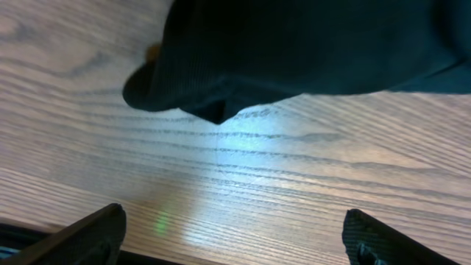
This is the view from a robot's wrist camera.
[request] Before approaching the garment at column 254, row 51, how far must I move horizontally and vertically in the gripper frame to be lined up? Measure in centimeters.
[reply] 0.9cm to the right and 5.7cm up
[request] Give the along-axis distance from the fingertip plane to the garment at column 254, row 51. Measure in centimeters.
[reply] Roughly 4.7cm
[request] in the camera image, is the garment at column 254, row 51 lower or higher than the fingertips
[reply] Higher
